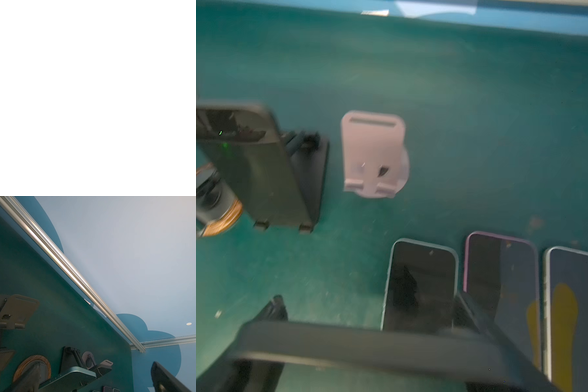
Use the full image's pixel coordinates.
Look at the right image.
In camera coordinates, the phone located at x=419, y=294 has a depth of 9.7 in.
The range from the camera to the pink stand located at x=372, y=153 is 8.4 in.
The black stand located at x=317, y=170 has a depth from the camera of 10.8 in.
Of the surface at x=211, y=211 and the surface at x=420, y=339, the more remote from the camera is the surface at x=211, y=211.
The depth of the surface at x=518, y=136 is 12.0 in.
